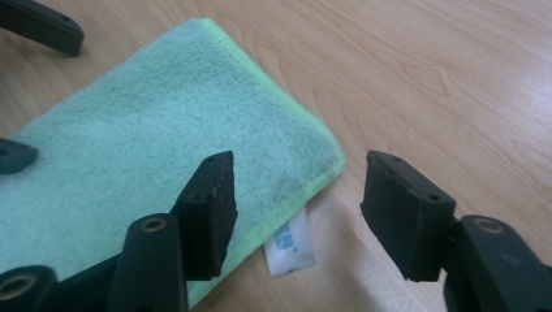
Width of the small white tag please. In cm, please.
2.0
